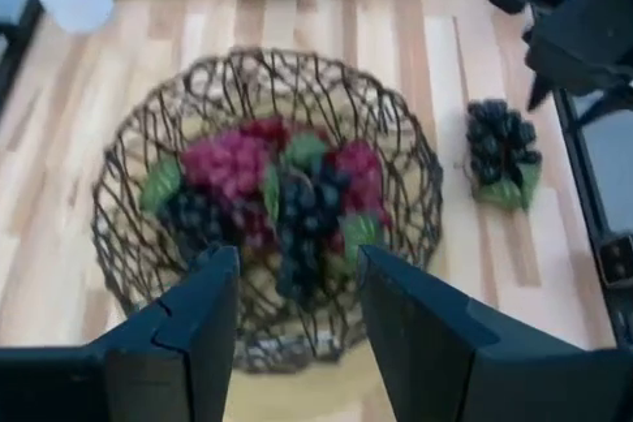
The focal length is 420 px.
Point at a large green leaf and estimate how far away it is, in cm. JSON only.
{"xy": [308, 147], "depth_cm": 39.7}
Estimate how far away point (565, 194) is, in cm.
45.0
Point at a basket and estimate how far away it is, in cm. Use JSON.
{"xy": [255, 84], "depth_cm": 46.8}
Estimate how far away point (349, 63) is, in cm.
56.0
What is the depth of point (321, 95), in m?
0.461
